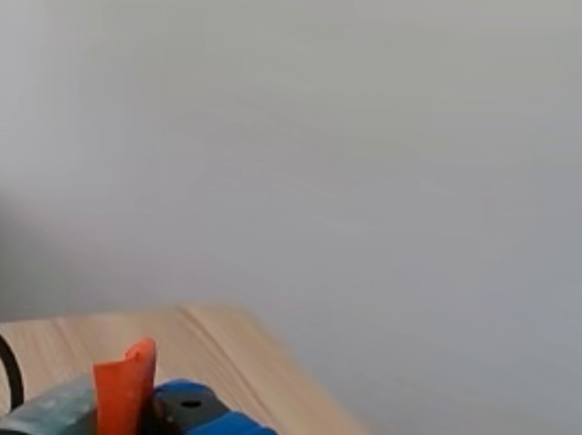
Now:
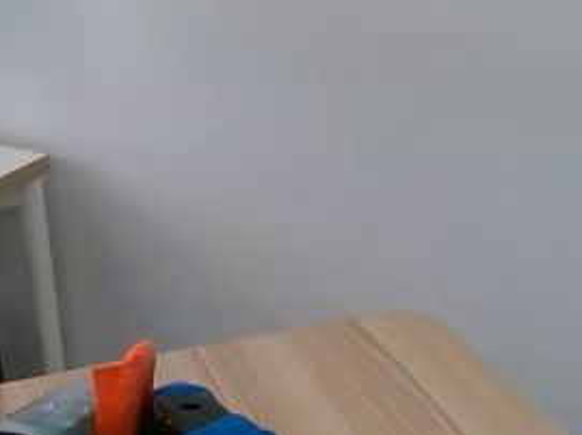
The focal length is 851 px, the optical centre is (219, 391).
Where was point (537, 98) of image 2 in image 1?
[338, 150]
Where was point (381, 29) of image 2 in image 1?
[223, 87]
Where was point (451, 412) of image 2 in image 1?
[245, 373]
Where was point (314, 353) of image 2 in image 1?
[148, 329]
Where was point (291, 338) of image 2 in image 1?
[131, 317]
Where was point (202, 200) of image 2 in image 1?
[78, 216]
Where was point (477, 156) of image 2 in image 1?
[294, 193]
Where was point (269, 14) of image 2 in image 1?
[137, 67]
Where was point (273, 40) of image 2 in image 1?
[140, 88]
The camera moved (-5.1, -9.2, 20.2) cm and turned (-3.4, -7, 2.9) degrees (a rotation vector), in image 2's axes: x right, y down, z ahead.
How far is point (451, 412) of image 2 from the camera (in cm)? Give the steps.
In image 1: (245, 373)
Lens distortion: small
With the camera's turn undone = (245, 373) rotated by (3.4, 7, -2.9) degrees = (348, 318)
Disparity in x = 348 - 451 = -103 px
Pixels from centre = 348 - 219 = 129 px
Depth = (focal length * move right - pixels from centre * move ahead) / disparity = (851 * (-5.1) - 129 * 20.2) / (-103) = (-4340.1 - 2605.8) / (-103) = -6945.9 / (-103) = 67.4 cm
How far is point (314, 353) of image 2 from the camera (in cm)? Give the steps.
In image 1: (148, 329)
Lens distortion: small
With the camera's turn undone = (148, 329) rotated by (3.4, 7, -2.9) degrees = (248, 279)
Disparity in y = 279 - 353 = -74 px
Pixels from centre = 279 - 391 = -112 px
Depth = (focal length * move down - pixels from centre * move ahead) / disparity = (851 * (-9.2) - (-112) * 20.2) / (-74) = (-7829.2 - (-2262.4)) / (-74) = -5566.8 / (-74) = 75.2 cm
